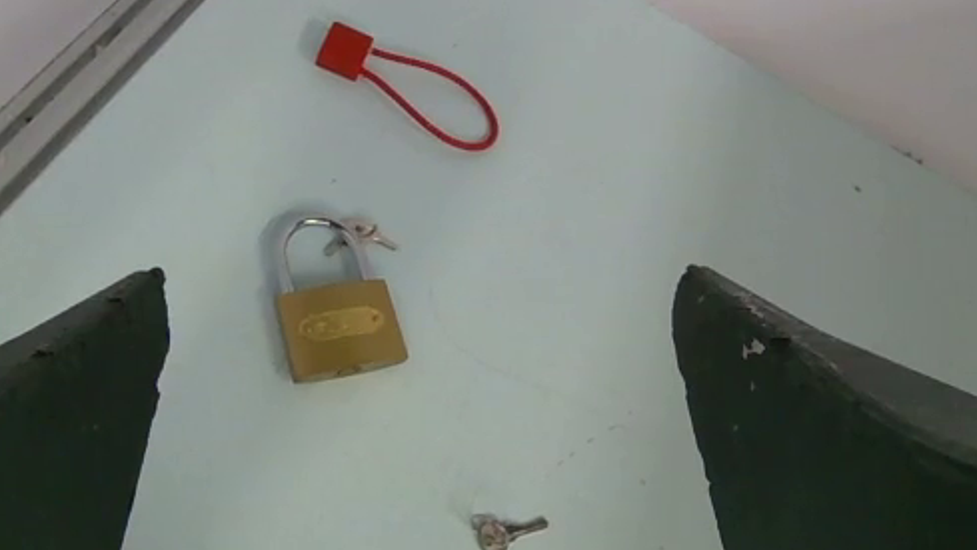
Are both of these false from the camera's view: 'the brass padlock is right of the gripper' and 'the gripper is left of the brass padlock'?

Yes.

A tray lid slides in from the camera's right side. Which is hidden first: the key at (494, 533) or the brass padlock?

The key.

